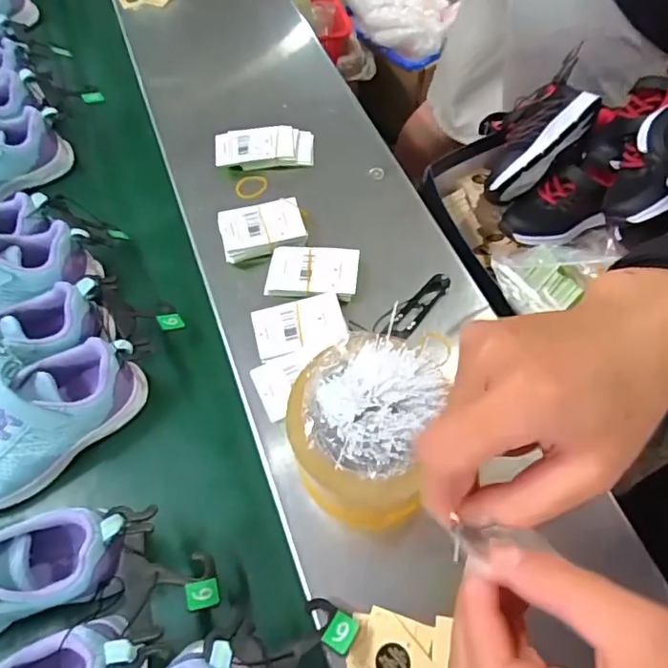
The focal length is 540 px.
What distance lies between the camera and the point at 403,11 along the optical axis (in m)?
1.291

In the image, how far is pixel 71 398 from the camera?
0.481m

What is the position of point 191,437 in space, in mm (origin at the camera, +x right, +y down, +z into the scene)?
(-124, 90, 470)

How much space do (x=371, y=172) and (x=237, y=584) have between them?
0.431 meters

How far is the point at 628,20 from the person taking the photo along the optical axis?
640mm

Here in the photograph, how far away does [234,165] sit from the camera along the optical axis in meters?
0.601

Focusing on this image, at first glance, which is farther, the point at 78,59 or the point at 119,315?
the point at 78,59

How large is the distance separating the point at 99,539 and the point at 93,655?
0.071 m

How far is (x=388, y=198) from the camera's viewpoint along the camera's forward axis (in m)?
0.598

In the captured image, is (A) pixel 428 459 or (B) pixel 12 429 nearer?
(A) pixel 428 459

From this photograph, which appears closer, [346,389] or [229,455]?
[346,389]

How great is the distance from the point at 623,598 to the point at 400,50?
4.527ft

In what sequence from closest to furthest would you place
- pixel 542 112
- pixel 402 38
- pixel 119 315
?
pixel 119 315 → pixel 542 112 → pixel 402 38

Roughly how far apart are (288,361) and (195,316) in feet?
0.424

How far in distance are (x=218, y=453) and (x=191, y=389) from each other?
0.221 feet

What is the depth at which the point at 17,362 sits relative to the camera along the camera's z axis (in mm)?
447

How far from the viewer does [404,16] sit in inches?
50.56

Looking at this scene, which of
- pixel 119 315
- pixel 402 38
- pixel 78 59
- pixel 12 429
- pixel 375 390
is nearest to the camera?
pixel 375 390

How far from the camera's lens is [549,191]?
62.3 cm

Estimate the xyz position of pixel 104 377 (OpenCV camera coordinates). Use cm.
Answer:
(-18.8, 3.6, 44.6)

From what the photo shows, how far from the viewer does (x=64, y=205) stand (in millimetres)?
568

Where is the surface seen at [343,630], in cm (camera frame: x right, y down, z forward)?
(0.6, 19.6, 36.0)

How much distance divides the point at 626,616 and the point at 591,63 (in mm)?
693
